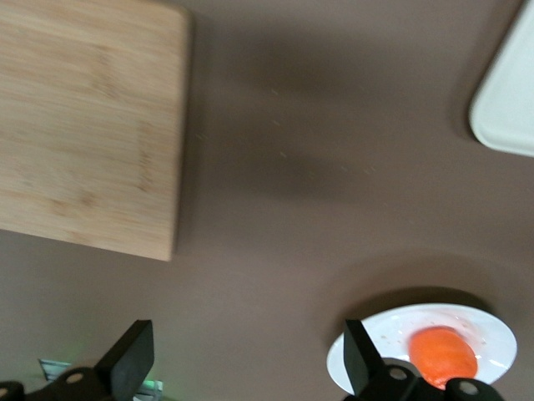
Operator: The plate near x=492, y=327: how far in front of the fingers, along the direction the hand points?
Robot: Roughly 20.0 centimetres.
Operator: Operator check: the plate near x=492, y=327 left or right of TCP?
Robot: Right.
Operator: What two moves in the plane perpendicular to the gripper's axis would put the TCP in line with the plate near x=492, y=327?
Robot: 26.9 centimetres to the right, then 9.9 centimetres down.
